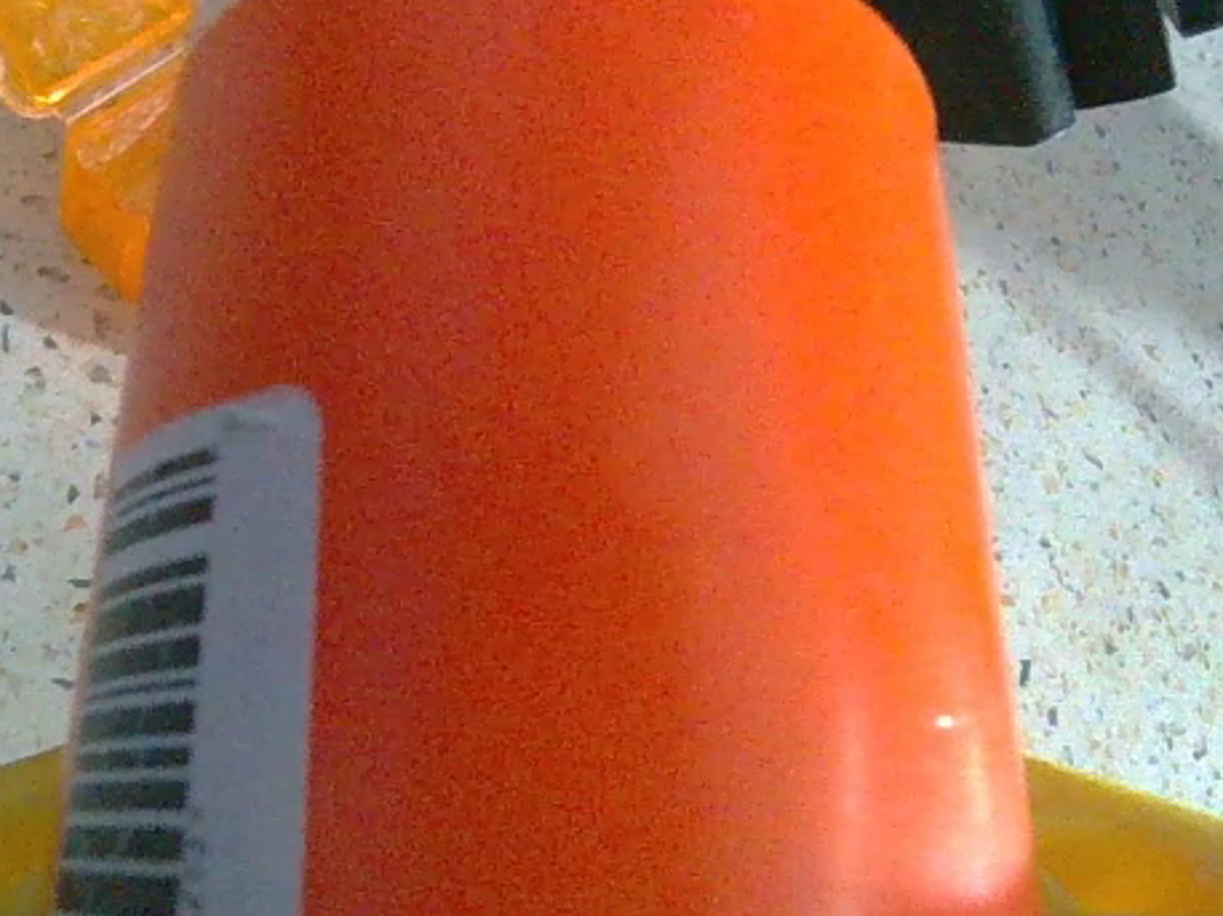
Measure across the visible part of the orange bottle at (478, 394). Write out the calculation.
True size ≈ 4.6 cm
Opposite edges: (127, 392), (968, 397)
Apparent size = √((968 - 127)² + (397 - 392)²) = 841 px
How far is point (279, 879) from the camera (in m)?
0.041
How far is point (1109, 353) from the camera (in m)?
0.230
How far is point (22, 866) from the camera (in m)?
0.065
